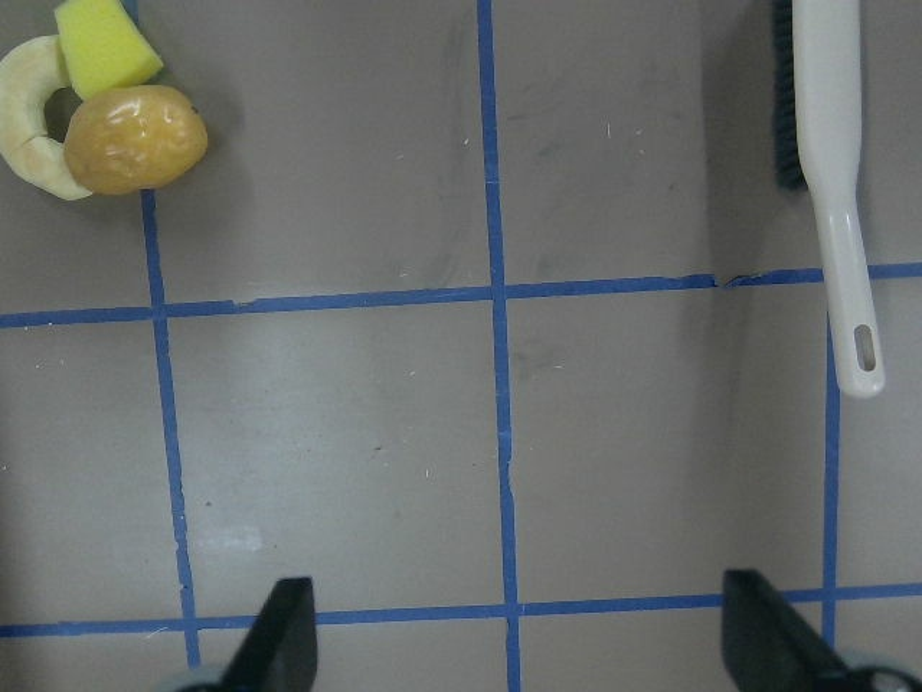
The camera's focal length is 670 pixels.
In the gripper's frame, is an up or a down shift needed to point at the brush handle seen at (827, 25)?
Up.

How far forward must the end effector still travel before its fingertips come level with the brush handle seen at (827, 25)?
About 27.1 centimeters.

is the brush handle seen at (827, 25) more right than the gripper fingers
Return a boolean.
True

